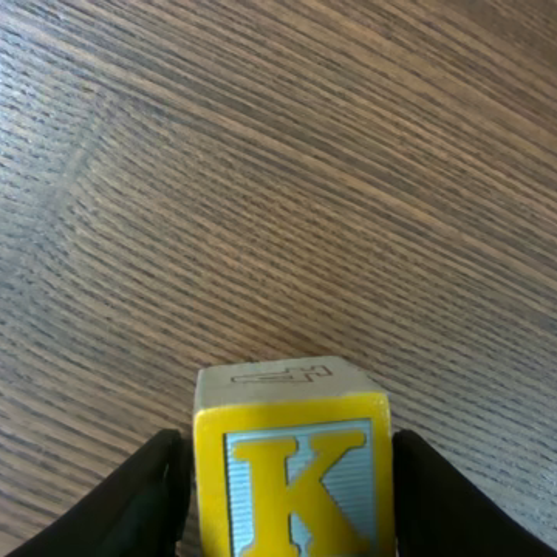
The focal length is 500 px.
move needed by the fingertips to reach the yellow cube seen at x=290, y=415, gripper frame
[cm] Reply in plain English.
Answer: 0.1 centimeters to the right, 2.5 centimeters up and 1.7 centimeters back to reach the yellow cube.
